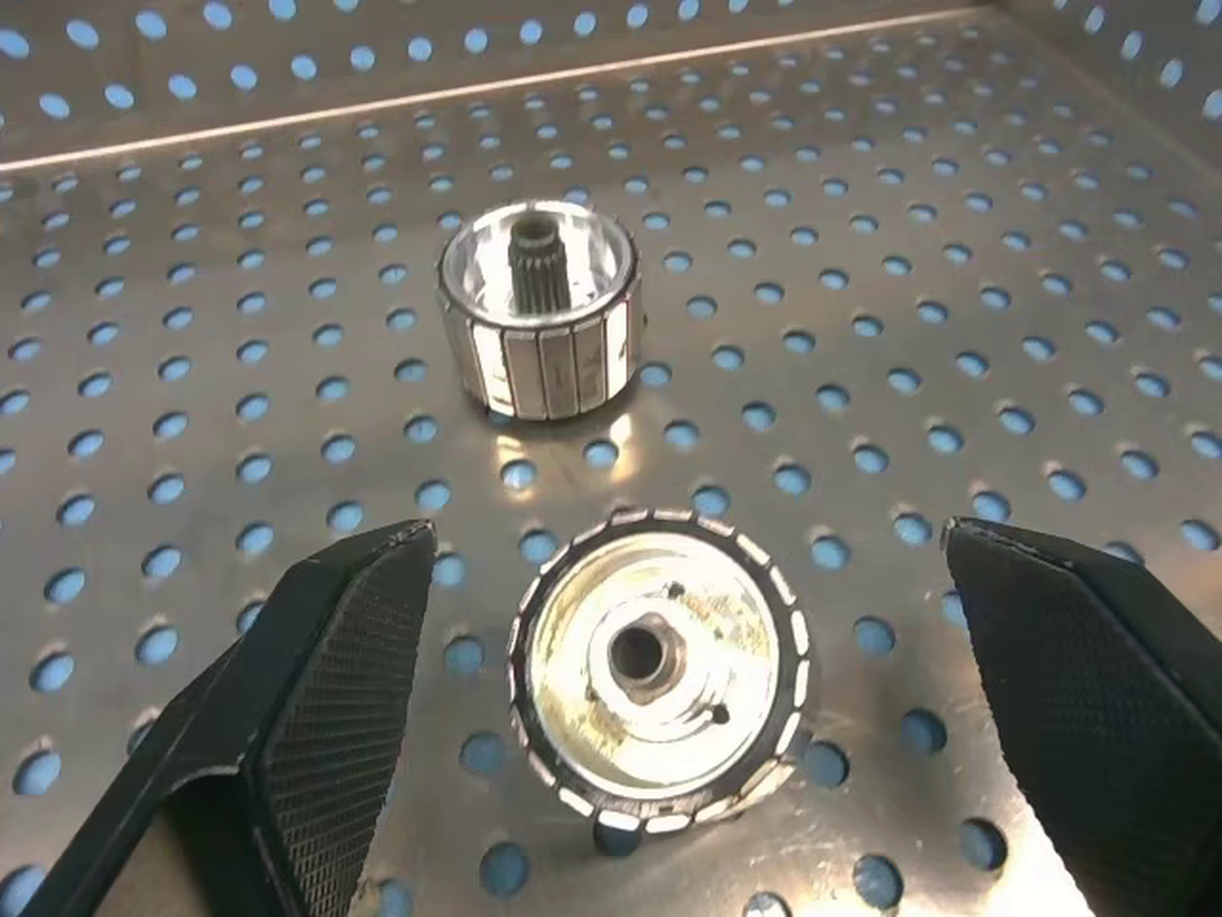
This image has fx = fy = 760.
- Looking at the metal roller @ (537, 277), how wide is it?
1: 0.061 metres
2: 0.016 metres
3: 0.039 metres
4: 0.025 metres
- 3
